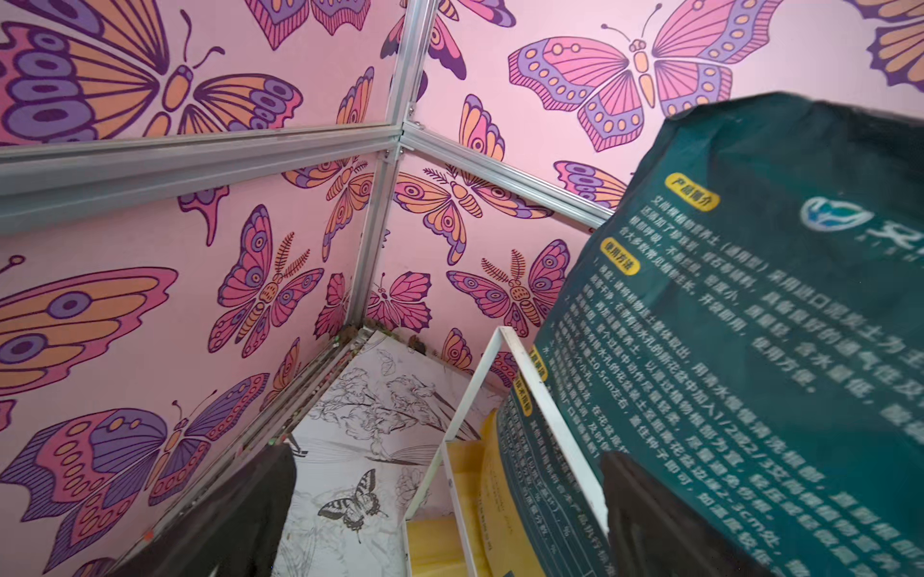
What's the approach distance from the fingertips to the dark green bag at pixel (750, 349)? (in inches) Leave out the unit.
1.7
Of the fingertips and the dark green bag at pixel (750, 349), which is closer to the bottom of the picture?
the fingertips
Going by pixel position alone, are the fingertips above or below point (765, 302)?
below
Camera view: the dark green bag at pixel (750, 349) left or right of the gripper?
right
